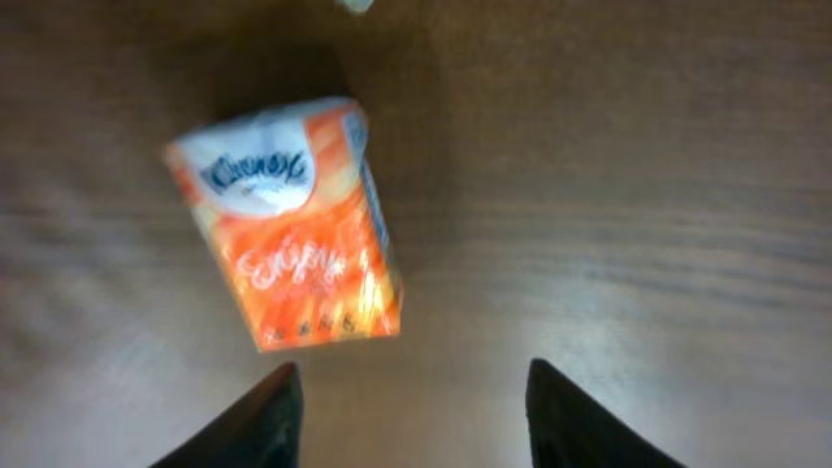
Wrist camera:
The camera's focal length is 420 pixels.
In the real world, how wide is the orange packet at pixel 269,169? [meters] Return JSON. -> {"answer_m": 0.051}
